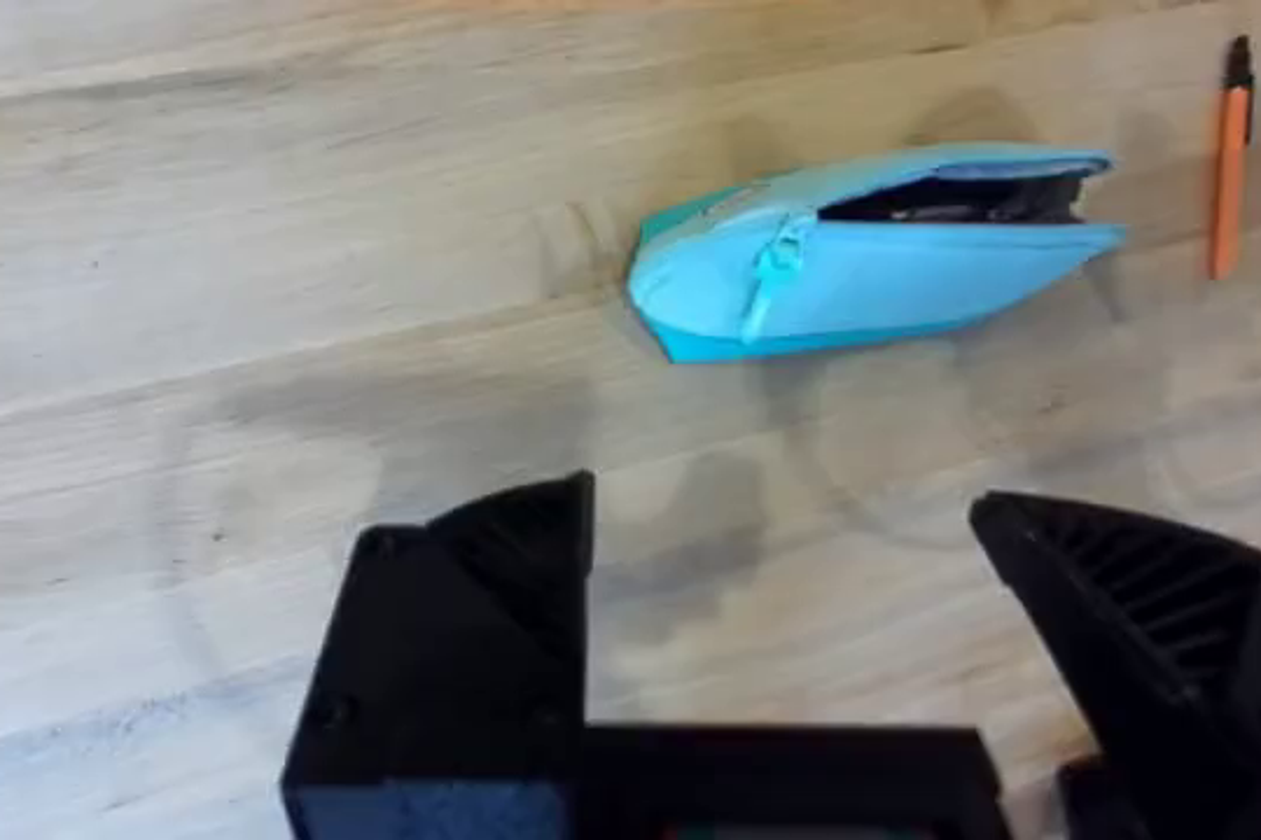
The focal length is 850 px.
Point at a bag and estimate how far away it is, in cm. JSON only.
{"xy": [869, 248], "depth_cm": 35.8}
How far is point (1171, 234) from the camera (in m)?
0.502
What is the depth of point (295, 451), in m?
0.400
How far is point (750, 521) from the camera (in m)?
0.445
